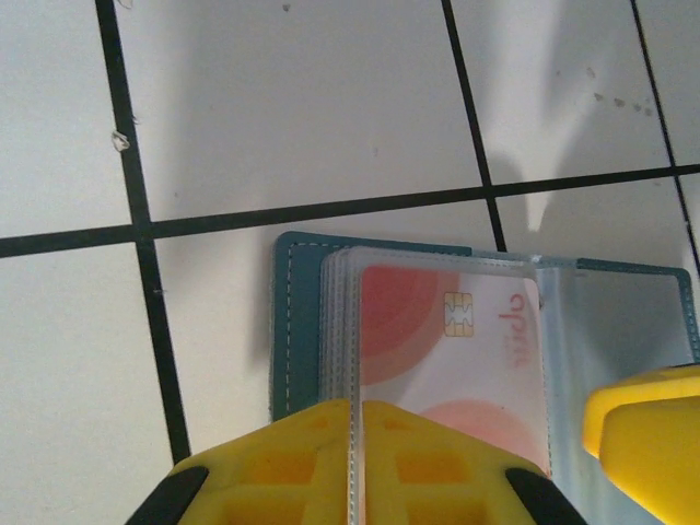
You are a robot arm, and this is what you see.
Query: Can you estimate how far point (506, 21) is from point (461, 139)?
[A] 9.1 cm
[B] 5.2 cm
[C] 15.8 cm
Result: B
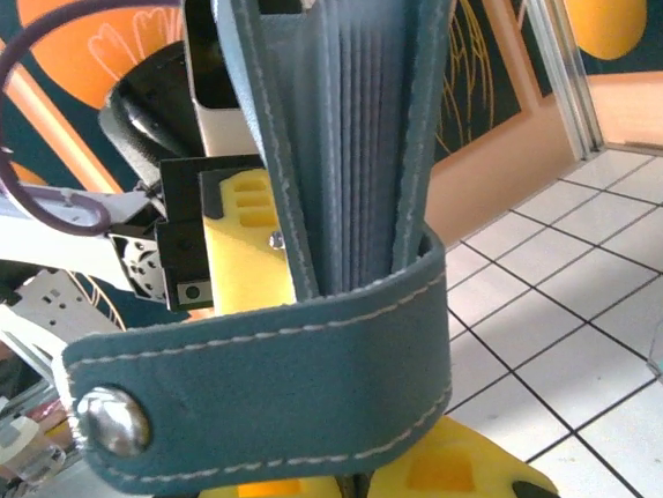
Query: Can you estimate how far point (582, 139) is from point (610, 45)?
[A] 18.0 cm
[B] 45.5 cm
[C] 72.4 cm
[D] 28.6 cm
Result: A
